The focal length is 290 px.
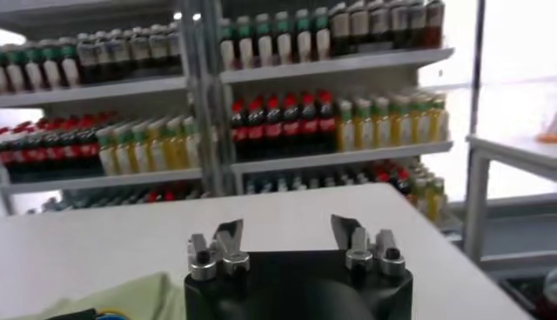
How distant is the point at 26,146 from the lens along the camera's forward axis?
1176 millimetres

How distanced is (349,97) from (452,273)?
40.97 inches

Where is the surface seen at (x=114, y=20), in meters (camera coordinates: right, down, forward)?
(-0.764, -0.653, 1.307)

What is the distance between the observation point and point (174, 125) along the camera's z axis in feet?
3.818

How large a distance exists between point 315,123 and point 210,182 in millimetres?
465

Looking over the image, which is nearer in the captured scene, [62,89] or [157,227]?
[157,227]

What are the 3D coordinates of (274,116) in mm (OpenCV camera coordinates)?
(-28, -184, 1141)

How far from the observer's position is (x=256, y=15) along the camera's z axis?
1334 mm

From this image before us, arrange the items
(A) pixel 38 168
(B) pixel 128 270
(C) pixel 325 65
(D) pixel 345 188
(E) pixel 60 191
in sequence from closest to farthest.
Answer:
(B) pixel 128 270 → (D) pixel 345 188 → (C) pixel 325 65 → (A) pixel 38 168 → (E) pixel 60 191

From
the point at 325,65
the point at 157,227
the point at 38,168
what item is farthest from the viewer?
the point at 38,168

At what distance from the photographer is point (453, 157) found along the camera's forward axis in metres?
1.588

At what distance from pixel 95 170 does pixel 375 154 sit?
3.799 feet

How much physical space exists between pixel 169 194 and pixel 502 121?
1818 mm

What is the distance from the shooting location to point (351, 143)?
115.2cm

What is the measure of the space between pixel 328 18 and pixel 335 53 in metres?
0.131

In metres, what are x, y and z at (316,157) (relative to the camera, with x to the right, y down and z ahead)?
(0.137, -0.022, 1.142)

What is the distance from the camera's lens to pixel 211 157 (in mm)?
1062

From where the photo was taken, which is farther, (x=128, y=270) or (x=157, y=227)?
(x=157, y=227)

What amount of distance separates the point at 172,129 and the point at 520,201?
2.043 m

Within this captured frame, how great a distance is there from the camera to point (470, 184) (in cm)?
100.6

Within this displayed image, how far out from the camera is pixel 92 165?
1208 mm

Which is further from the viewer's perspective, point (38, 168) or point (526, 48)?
point (526, 48)

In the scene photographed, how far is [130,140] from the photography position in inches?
46.87
